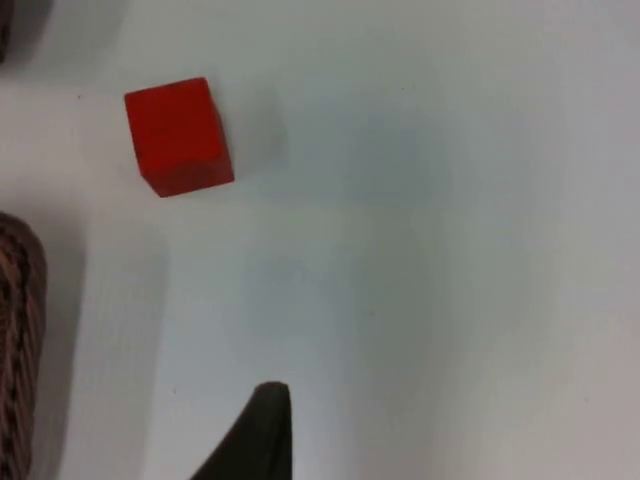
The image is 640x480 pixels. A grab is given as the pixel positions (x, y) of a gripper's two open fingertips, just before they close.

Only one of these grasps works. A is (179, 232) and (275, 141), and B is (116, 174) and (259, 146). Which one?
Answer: B

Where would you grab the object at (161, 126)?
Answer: [[127, 157], [241, 131]]

